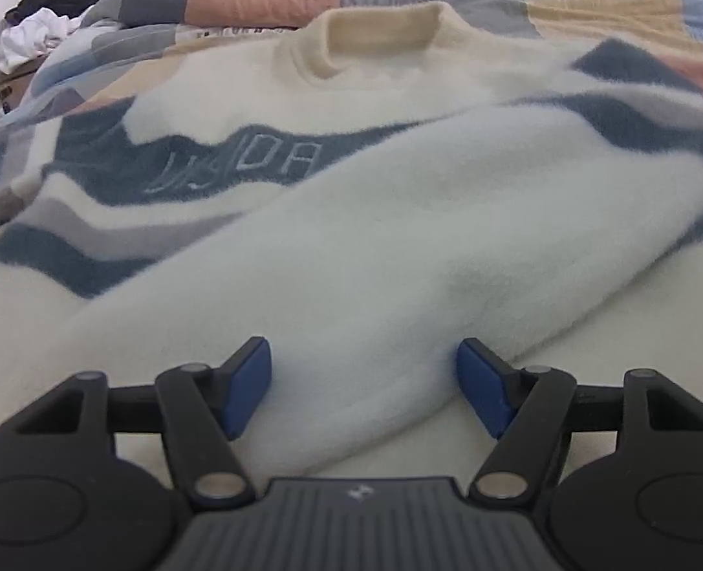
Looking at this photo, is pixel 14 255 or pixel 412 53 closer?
pixel 14 255

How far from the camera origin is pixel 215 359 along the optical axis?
0.556 feet

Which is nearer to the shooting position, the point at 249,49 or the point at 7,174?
the point at 7,174

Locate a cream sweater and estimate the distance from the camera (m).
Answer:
(239, 143), 0.321 m

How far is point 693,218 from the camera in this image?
6.33 inches

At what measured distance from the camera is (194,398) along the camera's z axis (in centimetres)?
8.3

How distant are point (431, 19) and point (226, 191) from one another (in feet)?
0.98

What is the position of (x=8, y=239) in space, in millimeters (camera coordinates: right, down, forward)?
(-207, -21, 237)

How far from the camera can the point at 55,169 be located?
0.29 meters

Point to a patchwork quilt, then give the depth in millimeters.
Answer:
(678,6), 479 millimeters

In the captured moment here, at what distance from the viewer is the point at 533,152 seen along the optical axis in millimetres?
215

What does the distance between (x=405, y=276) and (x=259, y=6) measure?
0.63 m

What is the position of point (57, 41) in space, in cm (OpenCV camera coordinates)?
(-73.3, -57.2, 90.7)

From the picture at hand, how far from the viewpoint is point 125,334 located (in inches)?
6.97

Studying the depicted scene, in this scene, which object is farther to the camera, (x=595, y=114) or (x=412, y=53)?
(x=412, y=53)

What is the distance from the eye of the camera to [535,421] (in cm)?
7.5

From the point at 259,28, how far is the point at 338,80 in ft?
1.05

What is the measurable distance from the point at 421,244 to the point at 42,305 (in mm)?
188

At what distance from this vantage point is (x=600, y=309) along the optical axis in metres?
0.16
